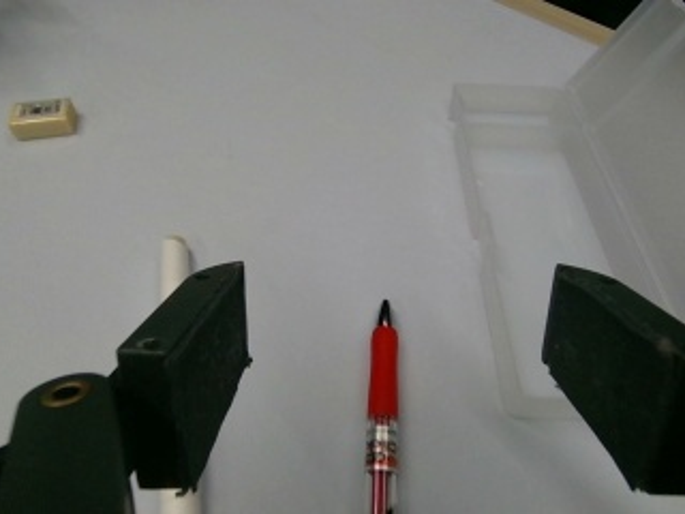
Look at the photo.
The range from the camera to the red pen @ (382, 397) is 172 millimetres.
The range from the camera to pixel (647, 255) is 227 millimetres.
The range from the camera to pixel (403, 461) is 168 millimetres.
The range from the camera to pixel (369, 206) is 248 millimetres.
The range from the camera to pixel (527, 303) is 212 millimetres.
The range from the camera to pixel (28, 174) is 261 millimetres.
